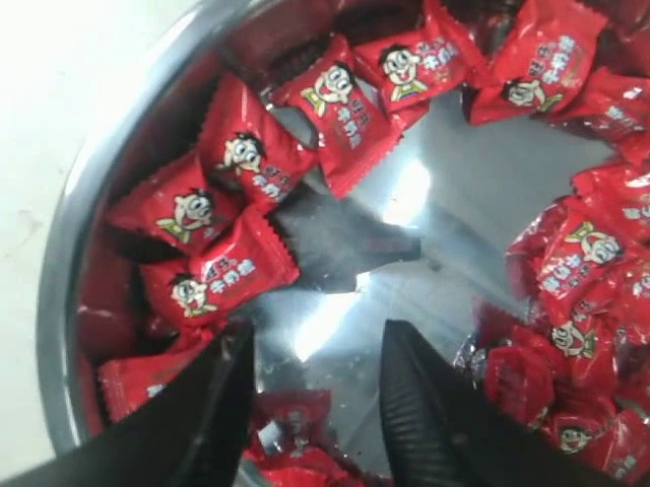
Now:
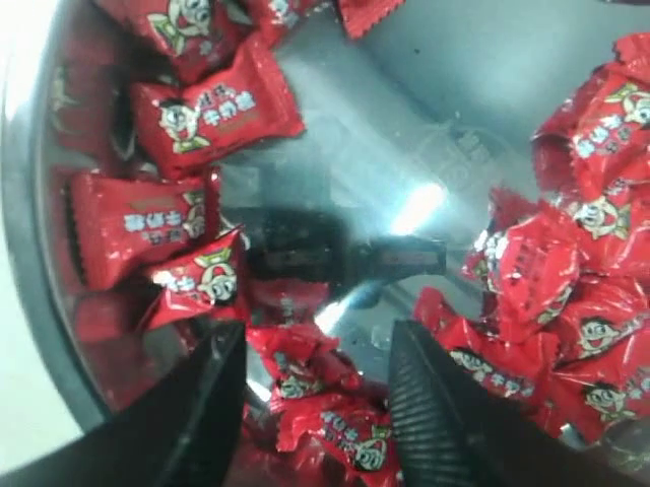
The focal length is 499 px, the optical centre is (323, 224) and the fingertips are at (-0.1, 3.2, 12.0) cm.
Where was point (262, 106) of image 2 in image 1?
[261, 266]
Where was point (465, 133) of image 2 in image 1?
[447, 263]
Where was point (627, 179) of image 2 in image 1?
[590, 301]
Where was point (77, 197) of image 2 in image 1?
[107, 382]
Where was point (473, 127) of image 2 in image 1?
[454, 256]
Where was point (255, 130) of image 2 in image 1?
[256, 287]
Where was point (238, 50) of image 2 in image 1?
[236, 221]
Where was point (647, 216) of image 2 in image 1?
[609, 338]
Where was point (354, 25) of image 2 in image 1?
[338, 190]
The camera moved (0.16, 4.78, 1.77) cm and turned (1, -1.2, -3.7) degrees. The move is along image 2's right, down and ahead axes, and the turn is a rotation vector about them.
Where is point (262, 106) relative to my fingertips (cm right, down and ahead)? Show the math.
Same point in image 1: (261, 266)
Lens distortion: small
Without the rotation = (261, 266) rotated by (-1, 1.2, 3.7) degrees = (269, 271)
Disparity in y = 271 - 106 = 165 px
Pixels from centre = 271 - 224 = 47 px
Depth = (focal length * move down - pixels from centre * move ahead) / disparity = (499 * 4.78 - 47 * 1.77) / 165 = (2385.22 - 83.19) / 165 = 2302.03 / 165 = 14.0 cm
Right of the camera = (x - centre x) * depth / focal length = (262 - 323) * 14.0 / 499 = -1.7 cm
Down from the camera = (y - centre y) * depth / focal length = (106 - 224) * 14.0 / 499 = -3.3 cm
From the fingertips = (right, down, depth) - fingertips = (-1.7, -3.3, 14.0) - (-0.1, 3.2, 12.0) = (-1.6, -6.5, 2.0) cm
Between the fingers? no
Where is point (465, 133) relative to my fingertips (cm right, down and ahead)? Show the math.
Same point in image 1: (447, 263)
Lens distortion: small
Without the rotation = (447, 263) rotated by (-1, 1.2, 3.7) degrees = (455, 280)
Disparity in y = 280 - 133 = 147 px
Pixels from centre = 280 - 224 = 56 px
Depth = (focal length * move down - pixels from centre * move ahead) / disparity = (499 * 4.78 - 56 * 1.77) / 147 = (2385.22 - 99.12) / 147 = 2286.1 / 147 = 15.6 cm
Right of the camera = (x - centre x) * depth / focal length = (465 - 323) * 15.6 / 499 = 4.4 cm
Down from the camera = (y - centre y) * depth / focal length = (133 - 224) * 15.6 / 499 = -2.8 cm
From the fingertips = (right, down, depth) - fingertips = (4.4, -2.8, 15.6) - (-0.1, 3.2, 12.0) = (4.5, -6.0, 3.6) cm
Between the fingers? no
